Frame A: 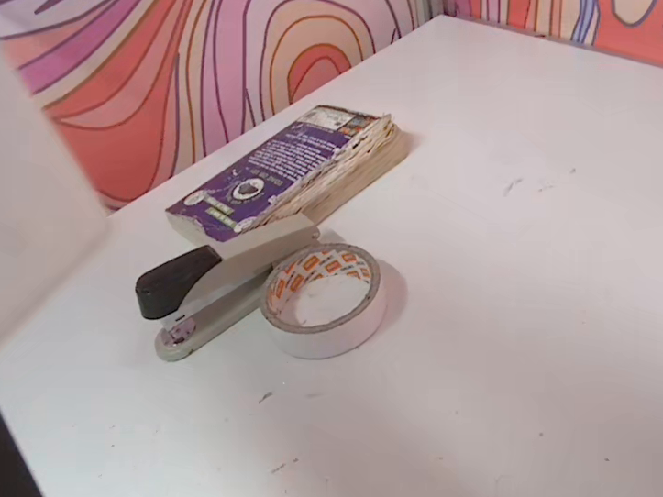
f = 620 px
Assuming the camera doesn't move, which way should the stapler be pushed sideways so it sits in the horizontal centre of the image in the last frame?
Right.
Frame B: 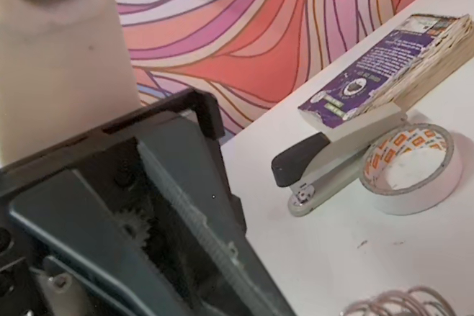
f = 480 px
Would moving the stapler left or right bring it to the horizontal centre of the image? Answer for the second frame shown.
Left.
